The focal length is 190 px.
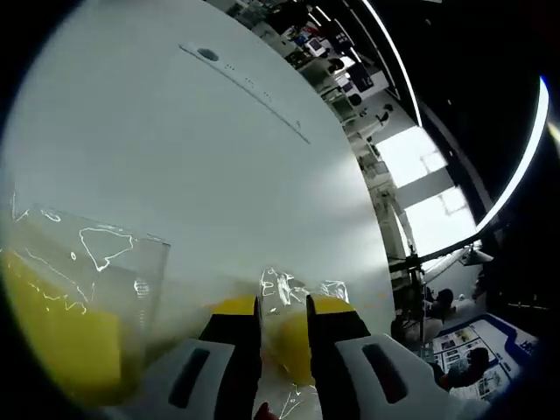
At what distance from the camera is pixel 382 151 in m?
4.740

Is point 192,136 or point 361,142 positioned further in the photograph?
point 361,142

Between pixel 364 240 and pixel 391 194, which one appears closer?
pixel 364 240

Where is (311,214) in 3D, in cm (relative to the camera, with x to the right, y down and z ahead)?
(3.8, 0.6, 24.6)

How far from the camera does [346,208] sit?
37.7cm

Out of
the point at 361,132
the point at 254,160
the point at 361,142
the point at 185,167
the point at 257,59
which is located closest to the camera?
the point at 185,167

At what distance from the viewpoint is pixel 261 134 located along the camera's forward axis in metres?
0.224

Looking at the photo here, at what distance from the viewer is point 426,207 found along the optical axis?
3.634 metres

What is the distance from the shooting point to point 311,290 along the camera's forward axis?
0.604 ft

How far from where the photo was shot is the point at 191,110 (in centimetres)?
14.4

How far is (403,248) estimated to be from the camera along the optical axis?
1.610 m

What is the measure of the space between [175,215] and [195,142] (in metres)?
0.070

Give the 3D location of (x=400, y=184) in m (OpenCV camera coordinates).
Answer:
(3.130, -0.697, 4.236)

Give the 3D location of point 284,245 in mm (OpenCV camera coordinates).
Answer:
(1, 35, 179)

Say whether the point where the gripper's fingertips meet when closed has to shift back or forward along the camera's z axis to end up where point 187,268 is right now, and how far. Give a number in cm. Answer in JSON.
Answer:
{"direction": "back", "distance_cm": 2.5}

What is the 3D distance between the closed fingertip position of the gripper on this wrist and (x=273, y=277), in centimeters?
2.9

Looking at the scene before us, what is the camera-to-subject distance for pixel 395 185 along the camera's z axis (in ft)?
14.106

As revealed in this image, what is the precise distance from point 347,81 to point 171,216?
381.9 centimetres

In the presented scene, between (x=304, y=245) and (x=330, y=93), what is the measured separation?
101.67 inches

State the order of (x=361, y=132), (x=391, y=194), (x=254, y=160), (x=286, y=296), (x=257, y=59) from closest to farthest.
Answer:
(x=286, y=296) < (x=254, y=160) < (x=257, y=59) < (x=361, y=132) < (x=391, y=194)

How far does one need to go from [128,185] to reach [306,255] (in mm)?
181

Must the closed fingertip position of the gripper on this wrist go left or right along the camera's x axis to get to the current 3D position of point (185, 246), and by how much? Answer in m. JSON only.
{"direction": "left", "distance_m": 0.059}

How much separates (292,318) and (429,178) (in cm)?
532.4

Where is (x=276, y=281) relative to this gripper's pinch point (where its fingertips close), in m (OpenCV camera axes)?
(-0.003, 0.011, 0.028)

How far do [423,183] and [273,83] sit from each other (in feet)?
16.669

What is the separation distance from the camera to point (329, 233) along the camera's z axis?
269 mm

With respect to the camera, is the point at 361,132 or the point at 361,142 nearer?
the point at 361,132
